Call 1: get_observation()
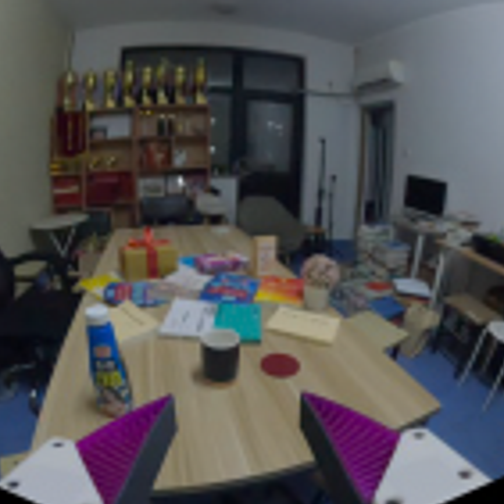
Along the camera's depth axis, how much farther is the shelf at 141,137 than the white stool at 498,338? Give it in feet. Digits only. 5.9
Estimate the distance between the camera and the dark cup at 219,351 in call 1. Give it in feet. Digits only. 1.9
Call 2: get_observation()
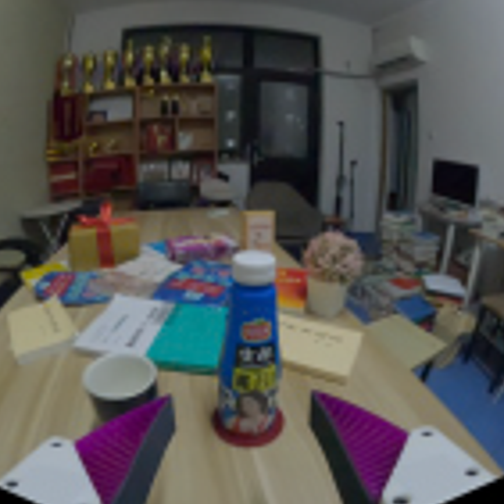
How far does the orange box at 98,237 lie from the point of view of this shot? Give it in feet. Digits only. 2.6
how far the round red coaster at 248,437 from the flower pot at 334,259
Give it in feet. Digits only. 1.2
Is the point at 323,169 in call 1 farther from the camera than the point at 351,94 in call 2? Yes.
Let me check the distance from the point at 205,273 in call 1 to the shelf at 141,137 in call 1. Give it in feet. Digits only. 8.5
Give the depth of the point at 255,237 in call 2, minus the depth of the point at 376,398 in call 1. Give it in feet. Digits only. 1.0
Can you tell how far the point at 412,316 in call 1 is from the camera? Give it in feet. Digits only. 6.6
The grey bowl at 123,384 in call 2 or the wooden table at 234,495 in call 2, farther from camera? grey bowl
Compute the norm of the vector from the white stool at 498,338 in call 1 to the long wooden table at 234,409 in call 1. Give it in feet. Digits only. 5.6
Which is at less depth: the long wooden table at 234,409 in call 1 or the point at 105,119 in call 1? long wooden table at 234,409 in call 1
